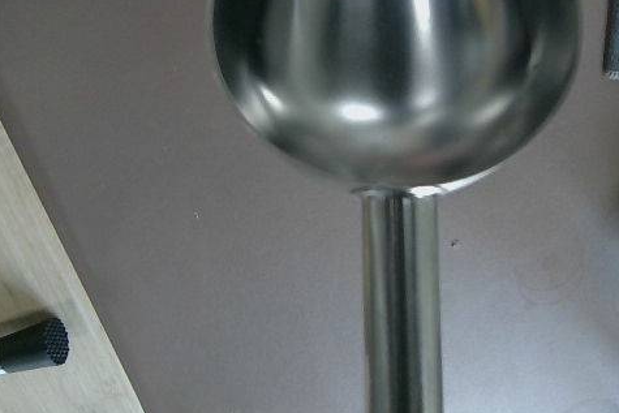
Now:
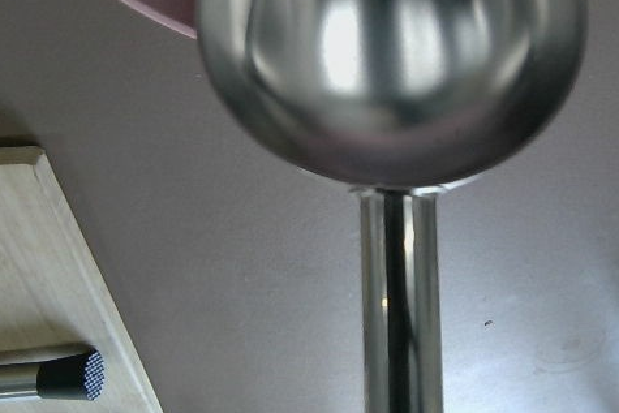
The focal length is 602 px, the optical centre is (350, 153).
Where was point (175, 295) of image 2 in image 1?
[130, 245]
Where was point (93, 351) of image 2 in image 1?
[55, 318]
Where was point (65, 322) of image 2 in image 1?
[23, 283]
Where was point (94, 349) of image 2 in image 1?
[56, 318]
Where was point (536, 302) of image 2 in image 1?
[494, 208]
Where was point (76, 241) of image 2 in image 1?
[21, 179]
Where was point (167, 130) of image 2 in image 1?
[89, 44]
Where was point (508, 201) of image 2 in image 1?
hidden
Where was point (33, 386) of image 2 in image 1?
out of view
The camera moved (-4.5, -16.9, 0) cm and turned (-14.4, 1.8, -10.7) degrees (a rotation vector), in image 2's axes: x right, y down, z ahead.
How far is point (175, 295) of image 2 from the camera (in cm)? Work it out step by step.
Match in image 1: (130, 245)
Lens distortion: small
Without the rotation = (130, 245) rotated by (14.4, -1.8, 10.7) degrees = (109, 49)
Parallax in y = 49 - 295 = -246 px
Pixels from centre = 49 - 153 = -104 px
Depth = (focal length · move down - pixels from centre · move ahead) / parallax = (602 · (-16.9) - (-104) · 0) / (-246) = (-10173.8 - 0) / (-246) = -10173.8 / (-246) = 41.4 cm
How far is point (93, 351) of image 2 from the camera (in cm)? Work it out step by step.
Match in image 1: (55, 318)
Lens distortion: small
Without the rotation = (55, 318) rotated by (14.4, -1.8, 10.7) degrees = (27, 107)
Parallax in y = 107 - 351 = -244 px
Pixels from centre = 107 - 153 = -46 px
Depth = (focal length · move down - pixels from centre · move ahead) / parallax = (602 · (-16.9) - (-46) · 0) / (-244) = (-10173.8 - 0) / (-244) = -10173.8 / (-244) = 41.7 cm
